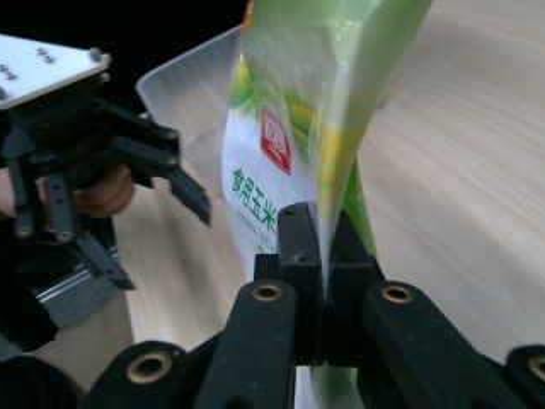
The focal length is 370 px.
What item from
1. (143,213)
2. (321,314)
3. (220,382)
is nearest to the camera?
(220,382)

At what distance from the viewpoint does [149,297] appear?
310 mm

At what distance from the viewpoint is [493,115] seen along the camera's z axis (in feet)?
1.11

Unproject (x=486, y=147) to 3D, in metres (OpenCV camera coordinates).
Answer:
(0.183, -0.049, 0.315)

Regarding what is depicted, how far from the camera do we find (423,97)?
386 mm

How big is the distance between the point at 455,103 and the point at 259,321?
0.38m

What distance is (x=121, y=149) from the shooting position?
249mm

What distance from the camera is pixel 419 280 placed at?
0.25 meters

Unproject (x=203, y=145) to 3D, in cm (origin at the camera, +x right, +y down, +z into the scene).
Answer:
(-8.2, -7.0, 43.9)

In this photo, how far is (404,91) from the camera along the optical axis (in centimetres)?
40.2

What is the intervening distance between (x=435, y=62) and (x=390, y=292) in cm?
42.9

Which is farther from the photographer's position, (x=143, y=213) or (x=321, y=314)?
(x=143, y=213)

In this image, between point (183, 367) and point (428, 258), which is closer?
point (183, 367)

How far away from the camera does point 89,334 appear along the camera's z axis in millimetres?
405

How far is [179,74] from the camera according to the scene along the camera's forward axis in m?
0.41

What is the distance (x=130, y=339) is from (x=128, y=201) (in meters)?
0.17

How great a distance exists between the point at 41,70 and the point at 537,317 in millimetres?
318
